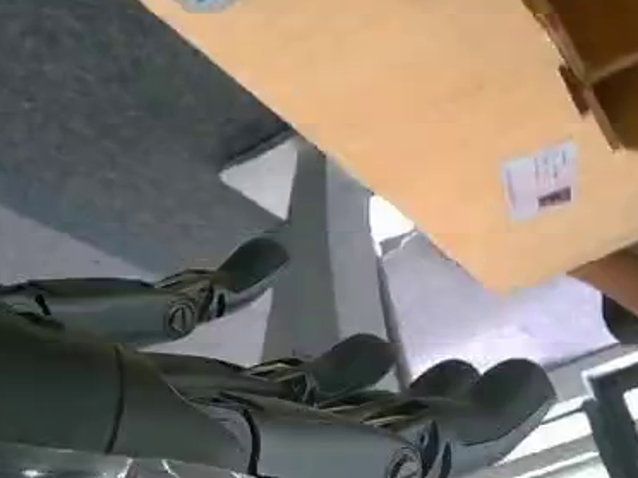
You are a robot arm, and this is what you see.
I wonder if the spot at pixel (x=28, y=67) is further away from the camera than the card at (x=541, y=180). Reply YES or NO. YES
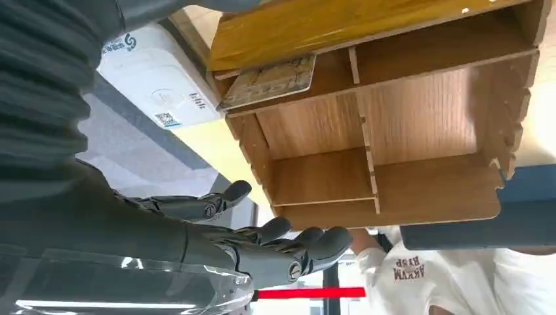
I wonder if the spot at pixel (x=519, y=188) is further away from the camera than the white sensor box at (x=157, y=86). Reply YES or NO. YES
